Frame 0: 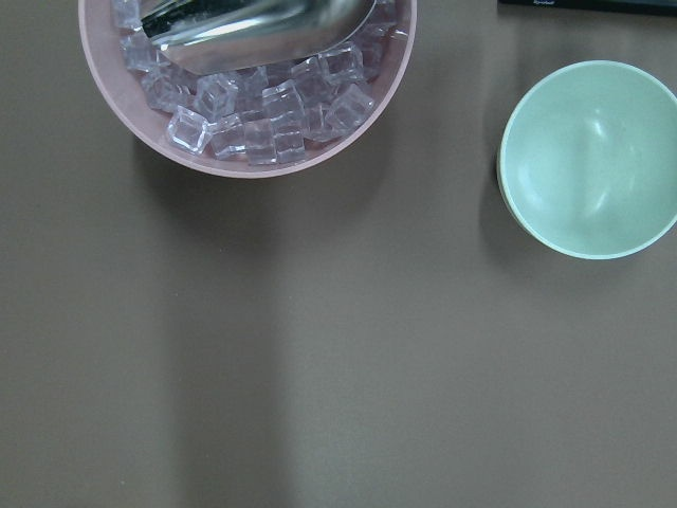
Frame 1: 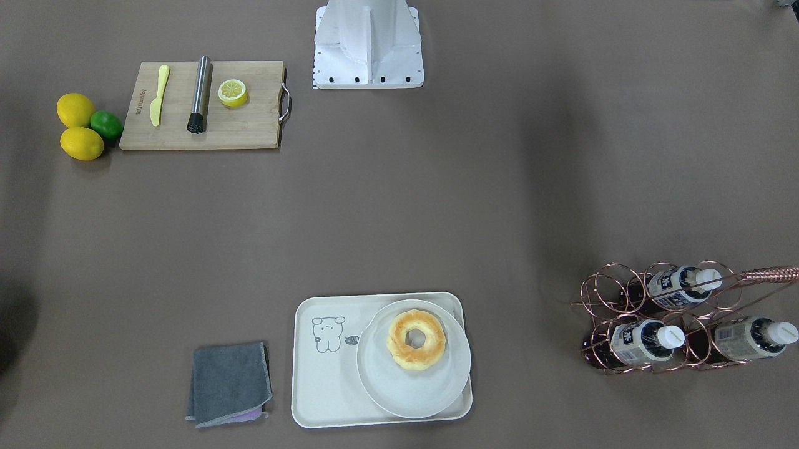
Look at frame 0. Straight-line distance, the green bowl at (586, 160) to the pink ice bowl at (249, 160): 0.262m.
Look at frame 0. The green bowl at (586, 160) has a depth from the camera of 0.385m.
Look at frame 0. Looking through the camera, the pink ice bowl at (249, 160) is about 0.340m away.
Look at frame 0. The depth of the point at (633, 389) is 0.398m.
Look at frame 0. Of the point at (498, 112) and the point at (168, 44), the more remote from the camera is the point at (498, 112).
